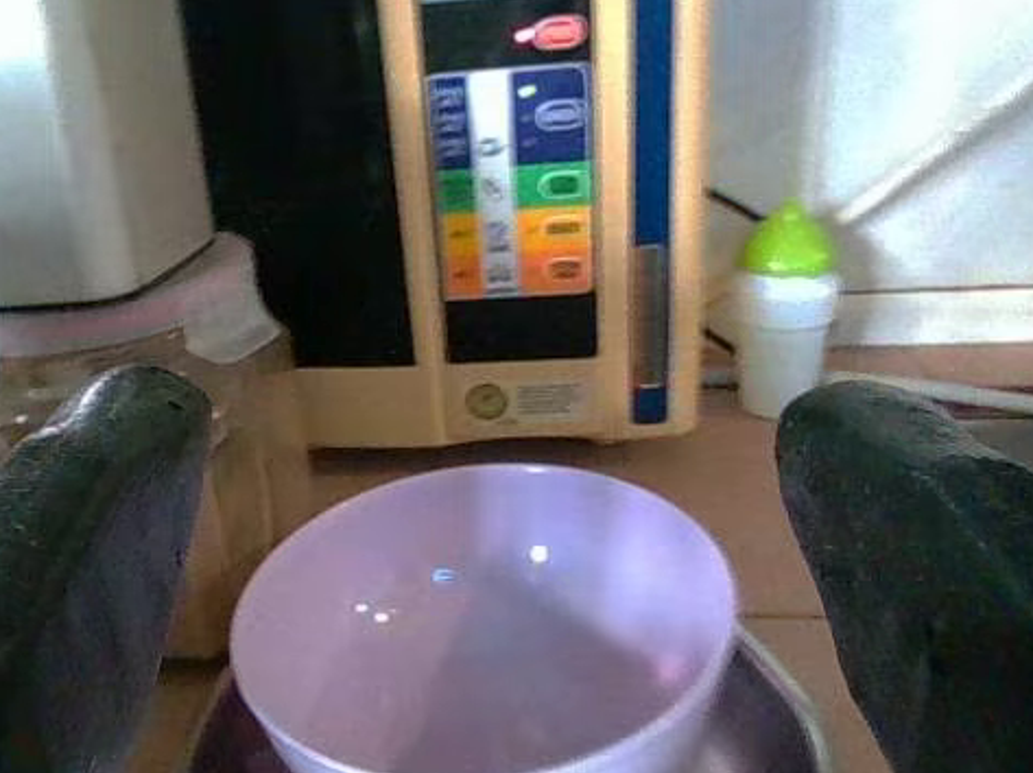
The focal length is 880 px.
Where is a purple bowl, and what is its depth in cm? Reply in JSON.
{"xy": [481, 653], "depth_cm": 30.3}
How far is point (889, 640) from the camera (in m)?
0.08
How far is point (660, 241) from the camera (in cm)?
39.5
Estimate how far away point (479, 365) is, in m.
0.42
